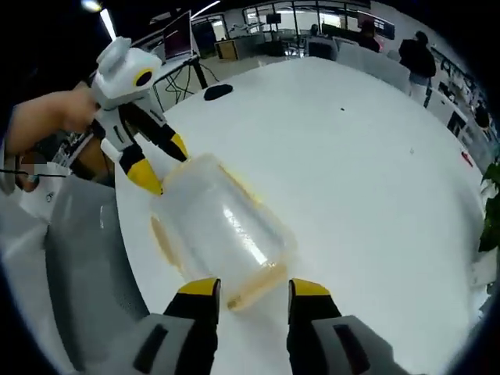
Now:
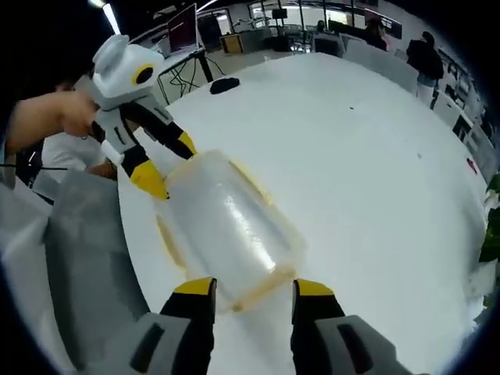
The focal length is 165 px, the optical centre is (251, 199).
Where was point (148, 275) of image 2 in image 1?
[146, 276]
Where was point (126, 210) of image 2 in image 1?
[124, 214]
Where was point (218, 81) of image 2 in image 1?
[212, 88]
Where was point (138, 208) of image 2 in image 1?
[136, 212]
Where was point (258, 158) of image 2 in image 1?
[251, 161]
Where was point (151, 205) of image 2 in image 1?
[148, 209]
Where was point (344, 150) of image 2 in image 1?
[334, 150]
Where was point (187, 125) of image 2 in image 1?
[182, 131]
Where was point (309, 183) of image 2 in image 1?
[300, 183]
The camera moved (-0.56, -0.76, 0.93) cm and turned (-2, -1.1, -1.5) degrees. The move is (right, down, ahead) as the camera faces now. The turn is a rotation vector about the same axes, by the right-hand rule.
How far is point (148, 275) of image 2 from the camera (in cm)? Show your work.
Match in image 1: (146, 276)
Lens distortion: too large to triangulate
Depth ≈ 21.0 cm
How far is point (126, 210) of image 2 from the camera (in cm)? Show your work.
Match in image 1: (124, 214)
Lens distortion: too large to triangulate
Depth ≈ 28.3 cm
